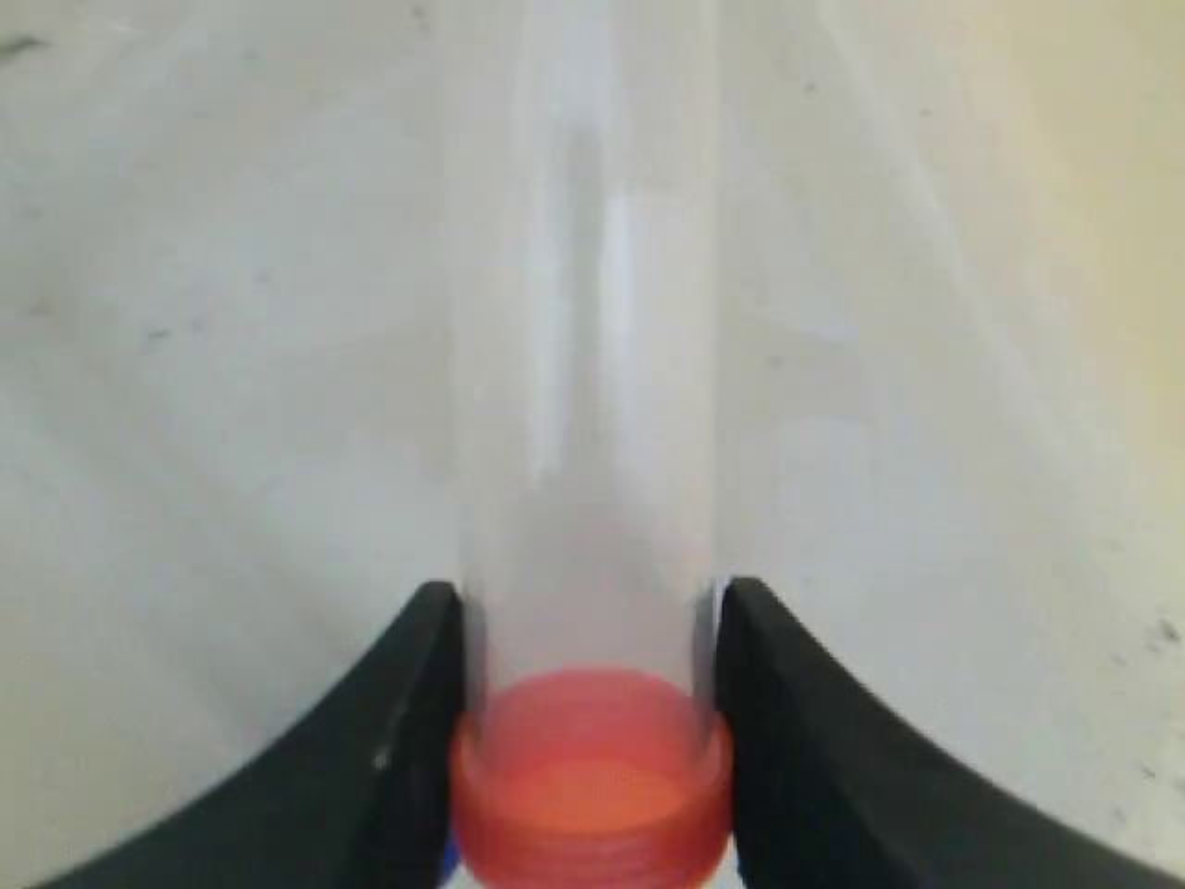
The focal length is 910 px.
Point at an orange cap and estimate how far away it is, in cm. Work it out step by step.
Pixel: (589, 799)
Edge pixels: (452, 778), (730, 778)
Size in the image = 730 − 452 = 278 px
Actual size ≈ 2.9 cm
Distance from the camera = focal length × actual size / size in the image = 910 × 2.9 / 278 = 9.5 cm
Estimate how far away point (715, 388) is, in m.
0.139
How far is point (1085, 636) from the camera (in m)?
0.152
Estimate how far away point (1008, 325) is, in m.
0.132
